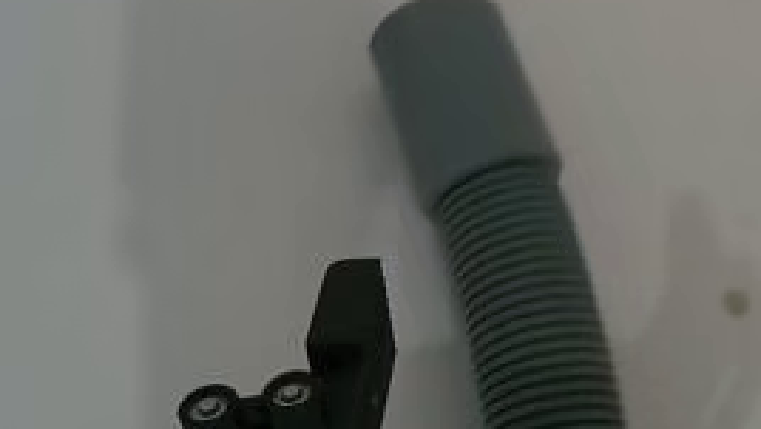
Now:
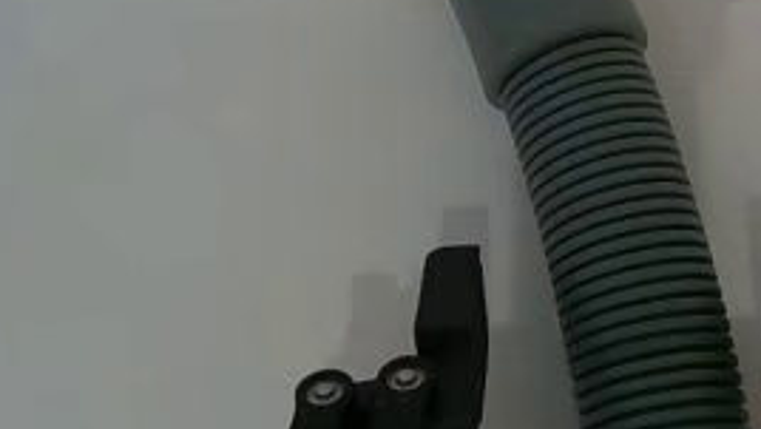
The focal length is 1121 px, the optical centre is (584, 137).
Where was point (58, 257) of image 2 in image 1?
out of view
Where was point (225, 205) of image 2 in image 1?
[161, 274]
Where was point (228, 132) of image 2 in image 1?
[170, 208]
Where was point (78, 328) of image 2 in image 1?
out of view
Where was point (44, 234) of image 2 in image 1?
out of view
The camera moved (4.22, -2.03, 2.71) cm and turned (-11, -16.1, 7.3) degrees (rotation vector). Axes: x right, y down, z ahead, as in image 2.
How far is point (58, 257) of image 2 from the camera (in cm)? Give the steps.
Same point in image 1: out of view, so can't triangulate
Estimated depth ≈ 17.8 cm
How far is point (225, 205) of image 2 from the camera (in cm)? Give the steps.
Same point in image 1: (161, 274)
Lens distortion: small
Without the rotation = (161, 274) rotated by (11, 16.1, -7.3) degrees = (502, 85)
Shift in x = 502 − 225 = 277 px
Pixels from centre = 502 − 584 = -82 px
Depth = (focal length × move right − pixels from centre × move ahead) / shift = (1121 × 4.22 − (-82) × 2.71) / 277 = (4730.62 − (-222.22)) / 277 = 4952.84 / 277 = 17.9 cm
